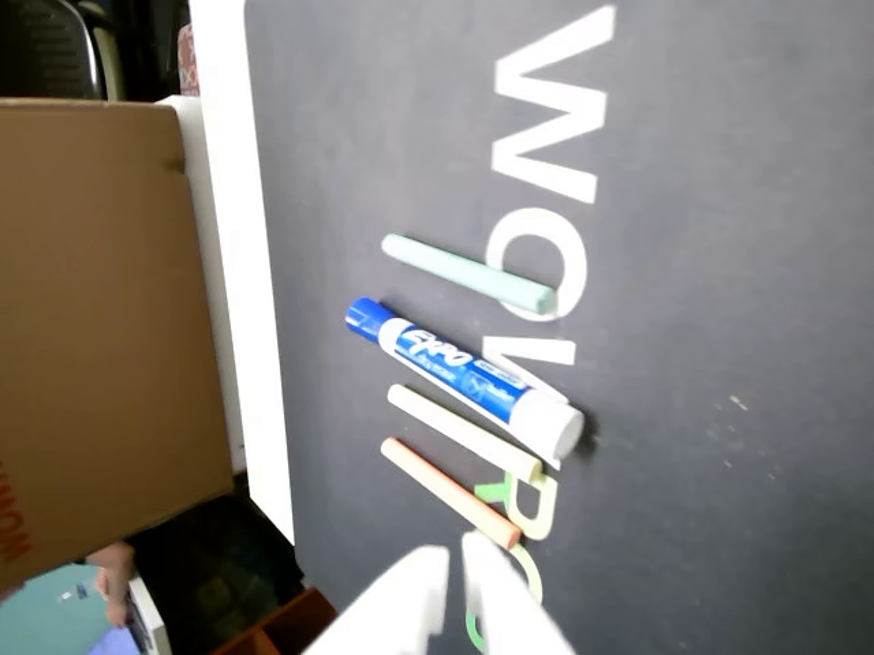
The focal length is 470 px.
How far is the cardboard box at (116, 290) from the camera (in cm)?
43.1
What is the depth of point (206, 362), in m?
0.474
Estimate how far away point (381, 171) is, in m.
0.207
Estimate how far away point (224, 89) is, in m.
0.287
